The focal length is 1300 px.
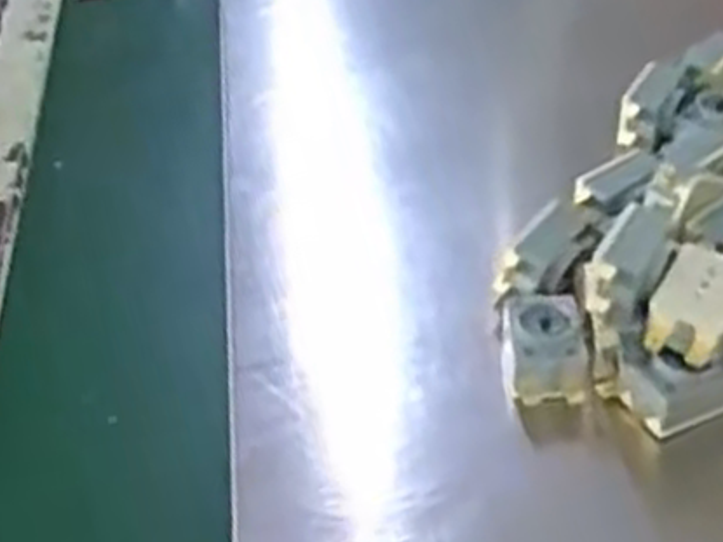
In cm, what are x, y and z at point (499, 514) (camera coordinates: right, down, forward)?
(4.6, 8.1, 44.4)

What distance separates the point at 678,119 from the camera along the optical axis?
23.29 inches

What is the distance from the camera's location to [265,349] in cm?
51.0

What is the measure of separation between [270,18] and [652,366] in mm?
362

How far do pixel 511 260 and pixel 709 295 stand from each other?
81mm

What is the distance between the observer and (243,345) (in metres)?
0.515

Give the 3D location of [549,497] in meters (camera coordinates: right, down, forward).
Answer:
(0.064, 0.077, 0.449)

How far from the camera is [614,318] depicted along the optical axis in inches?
18.17

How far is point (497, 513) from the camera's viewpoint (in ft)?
1.460

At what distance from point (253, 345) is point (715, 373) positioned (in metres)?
0.175

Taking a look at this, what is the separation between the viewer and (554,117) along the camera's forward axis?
1.110 m

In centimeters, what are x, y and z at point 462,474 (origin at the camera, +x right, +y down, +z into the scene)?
(3.5, 7.0, 45.7)

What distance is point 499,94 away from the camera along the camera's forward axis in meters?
1.098

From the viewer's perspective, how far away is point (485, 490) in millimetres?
452

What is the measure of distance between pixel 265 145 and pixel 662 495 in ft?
0.900

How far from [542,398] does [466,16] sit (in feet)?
2.070

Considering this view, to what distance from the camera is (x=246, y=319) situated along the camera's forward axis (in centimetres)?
52.8
